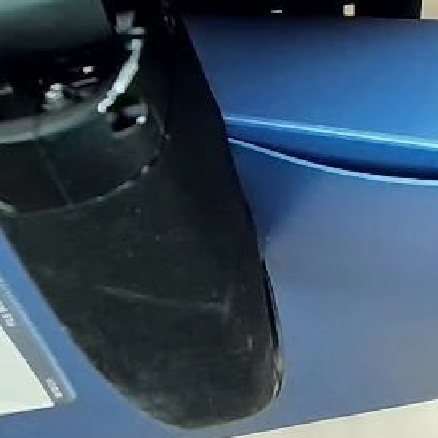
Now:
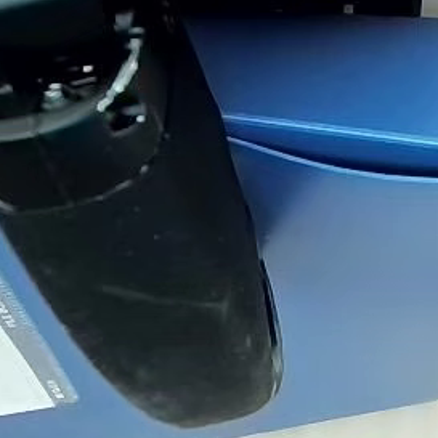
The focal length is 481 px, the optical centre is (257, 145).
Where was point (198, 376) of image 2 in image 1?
on the gripper
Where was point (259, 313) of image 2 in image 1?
on the gripper
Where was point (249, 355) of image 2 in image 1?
on the gripper
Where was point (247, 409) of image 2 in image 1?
on the gripper
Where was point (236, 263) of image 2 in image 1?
on the gripper
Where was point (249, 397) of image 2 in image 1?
on the gripper
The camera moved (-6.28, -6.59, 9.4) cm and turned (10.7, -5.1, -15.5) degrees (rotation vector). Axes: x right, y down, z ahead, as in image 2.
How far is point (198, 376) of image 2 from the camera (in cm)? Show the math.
In image 1: it moves with the camera, so can't triangulate
Depth ≈ 7.8 cm
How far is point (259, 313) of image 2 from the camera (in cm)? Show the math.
In image 1: it moves with the camera, so can't triangulate
Depth ≈ 7.5 cm
